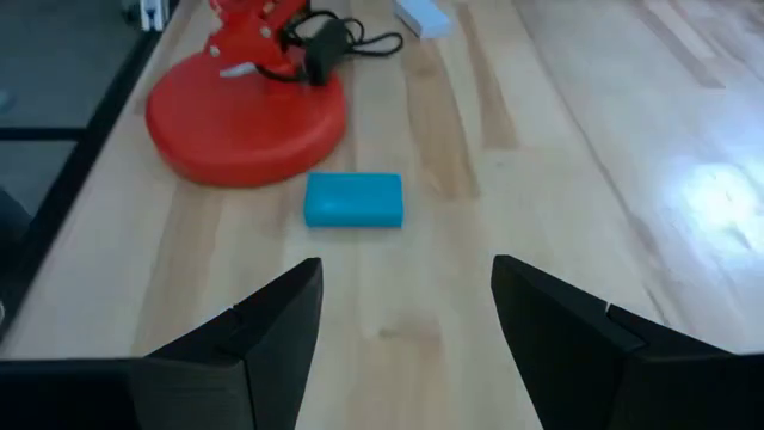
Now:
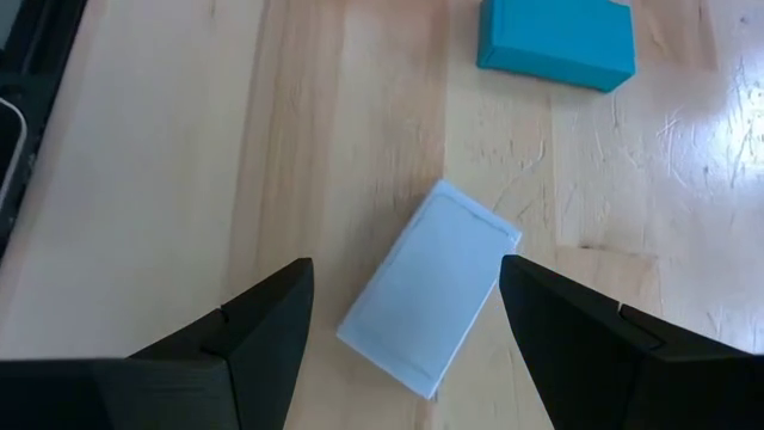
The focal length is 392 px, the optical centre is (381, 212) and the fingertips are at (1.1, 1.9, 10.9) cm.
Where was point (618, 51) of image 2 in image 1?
[392, 203]
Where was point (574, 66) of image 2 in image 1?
[363, 216]
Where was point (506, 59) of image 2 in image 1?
[321, 219]
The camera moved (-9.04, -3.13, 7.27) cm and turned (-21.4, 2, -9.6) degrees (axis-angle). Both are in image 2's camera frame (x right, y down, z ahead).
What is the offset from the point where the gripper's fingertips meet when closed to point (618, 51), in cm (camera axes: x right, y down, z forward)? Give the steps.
Same point in image 1: (392, 203)
Lens distortion: small
With the camera's turn undone = (392, 203) rotated by (21.4, -2, 9.6) degrees = (393, 50)
Shift in x = 393 − 618 = -225 px
Pixels from centre = 393 − 381 = 12 px
Depth = (focal length × move right − pixels from centre × move ahead) / shift = (392 × (-9.04) − 12 × 7.27) / (-225) = (-3543.68 − 87.24) / (-225) = -3630.92 / (-225) = 16.1 cm
Right of the camera ≈ 9.9 cm
Down from the camera ≈ -6.7 cm
Offset = (right, down, depth) − fingertips = (9.9, -6.7, 16.1) − (1.1, 1.9, 10.9) = (8.8, -8.6, 5.2) cm
Between the fingers? no
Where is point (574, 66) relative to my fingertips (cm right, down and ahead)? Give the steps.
Same point in image 1: (363, 216)
Lens distortion: small
With the camera's turn undone = (363, 216) rotated by (21.4, -2, 9.6) degrees = (360, 59)
Shift in x = 360 − 574 = -214 px
Pixels from centre = 360 − 381 = -21 px
Depth = (focal length × move right − pixels from centre × move ahead) / shift = (392 × (-9.04) − (-21) × 7.27) / (-214) = (-3543.68 − (-152.67)) / (-214) = -3391.01 / (-214) = 15.8 cm
Right of the camera ≈ 7.9 cm
Down from the camera ≈ -6.0 cm
Offset = (right, down, depth) − fingertips = (7.9, -6.0, 15.8) − (1.1, 1.9, 10.9) = (6.8, -7.9, 4.9) cm
Between the fingers? no
